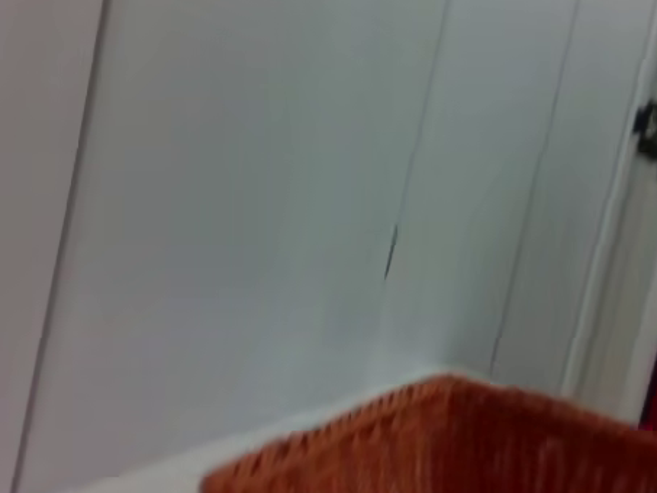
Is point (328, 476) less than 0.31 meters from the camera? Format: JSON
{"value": false}
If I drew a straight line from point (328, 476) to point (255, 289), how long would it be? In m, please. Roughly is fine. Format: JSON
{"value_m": 0.22}
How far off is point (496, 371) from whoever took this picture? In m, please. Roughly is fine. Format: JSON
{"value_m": 1.19}
